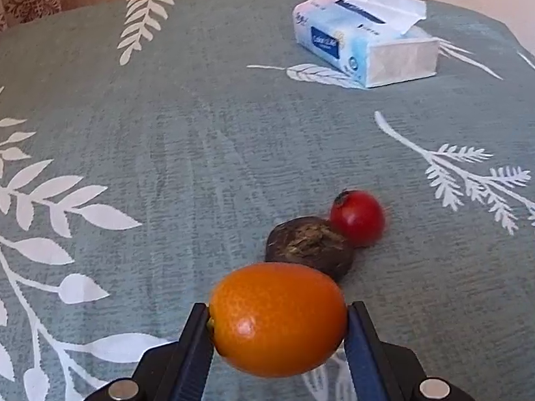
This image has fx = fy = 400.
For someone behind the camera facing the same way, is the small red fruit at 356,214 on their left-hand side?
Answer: No.
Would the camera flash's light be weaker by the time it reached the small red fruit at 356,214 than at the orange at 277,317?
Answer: Yes.
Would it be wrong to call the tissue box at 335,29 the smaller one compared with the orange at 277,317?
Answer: Yes.
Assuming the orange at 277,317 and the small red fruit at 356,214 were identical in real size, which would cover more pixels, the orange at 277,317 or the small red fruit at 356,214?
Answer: The orange.
